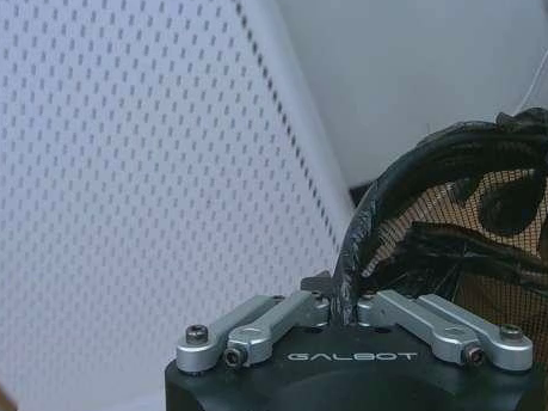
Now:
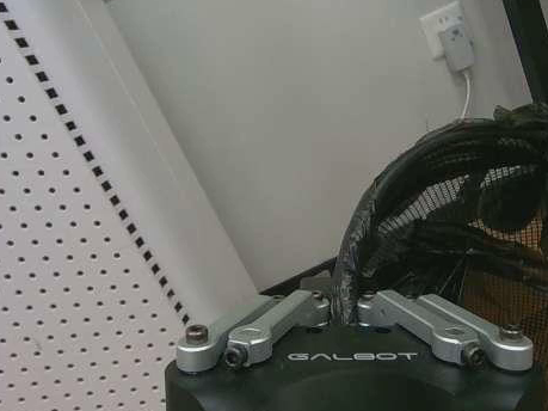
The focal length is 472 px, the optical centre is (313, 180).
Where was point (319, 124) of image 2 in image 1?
[411, 46]
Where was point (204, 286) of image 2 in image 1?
[330, 172]
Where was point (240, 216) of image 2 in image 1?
[330, 124]
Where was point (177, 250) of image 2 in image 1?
[314, 142]
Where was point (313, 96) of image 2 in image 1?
[409, 19]
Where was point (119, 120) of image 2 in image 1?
[281, 35]
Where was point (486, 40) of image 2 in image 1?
out of view
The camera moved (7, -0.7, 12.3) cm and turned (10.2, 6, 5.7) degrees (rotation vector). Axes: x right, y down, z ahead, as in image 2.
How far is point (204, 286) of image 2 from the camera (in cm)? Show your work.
In image 1: (330, 172)
Lens distortion: small
Without the rotation = (330, 172) rotated by (-10.2, -6, -5.7) degrees = (284, 257)
Shift in x = 284 - 204 = 80 px
Pixels from centre = 284 - 313 = -29 px
Depth = (focal length * move right - pixels from centre * move ahead) / shift = (472 * 7 - (-29) * 12.3) / 80 = (3304 - (-356.7)) / 80 = 3660.7 / 80 = 45.8 cm
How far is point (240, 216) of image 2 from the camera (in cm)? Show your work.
In image 1: (330, 124)
Lens distortion: small
Without the rotation = (330, 124) rotated by (-10.2, -6, -5.7) degrees = (279, 209)
Shift in x = 279 - 240 = 39 px
Pixels from centre = 279 - 313 = -34 px
Depth = (focal length * move right - pixels from centre * move ahead) / shift = (472 * 7 - (-34) * 12.3) / 39 = (3304 - (-418.2)) / 39 = 3722.2 / 39 = 95.4 cm
